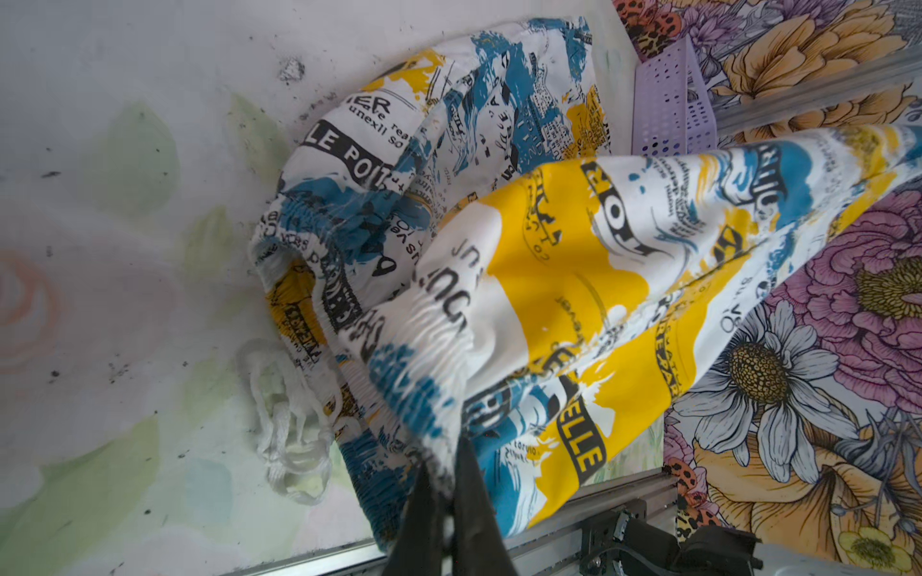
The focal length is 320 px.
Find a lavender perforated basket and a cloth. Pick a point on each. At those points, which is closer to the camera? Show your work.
Lavender perforated basket: pixel (673, 123), depth ≈ 52.2 cm
Cloth: pixel (526, 330), depth ≈ 10.3 cm
Comparison: 10.3 < 52.2
Answer: cloth
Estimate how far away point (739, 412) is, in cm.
61.6
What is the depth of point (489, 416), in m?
0.098
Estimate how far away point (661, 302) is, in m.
0.133
